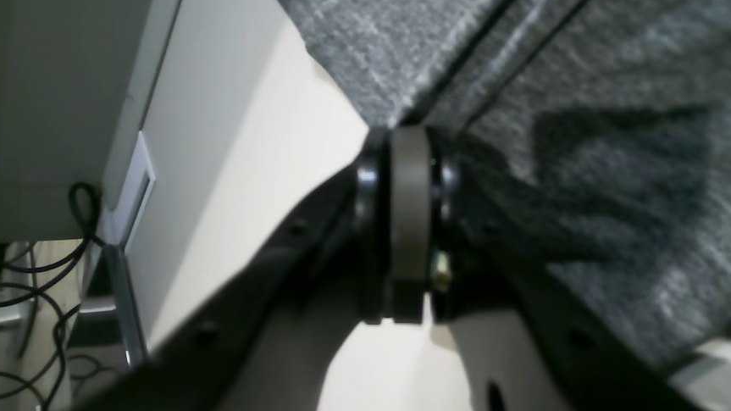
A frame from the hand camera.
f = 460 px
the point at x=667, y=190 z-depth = 124 millimetres
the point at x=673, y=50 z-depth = 122 millimetres
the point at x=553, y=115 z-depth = 150 millimetres
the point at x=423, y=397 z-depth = 200 millimetres
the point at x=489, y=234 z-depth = 85 millimetres
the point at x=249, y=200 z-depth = 325 millimetres
